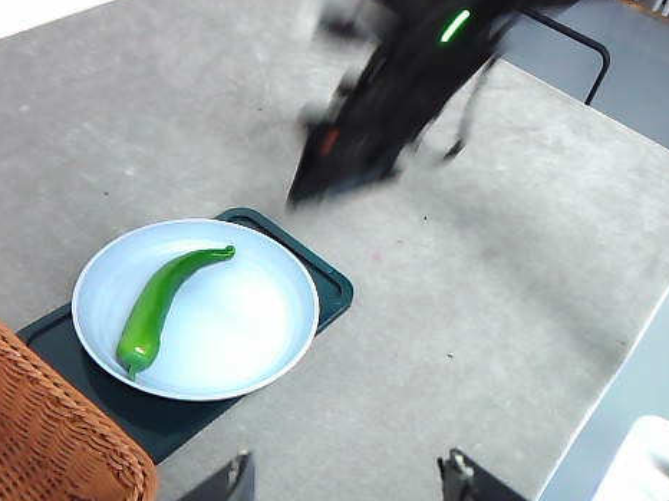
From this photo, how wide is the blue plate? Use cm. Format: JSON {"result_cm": 21}
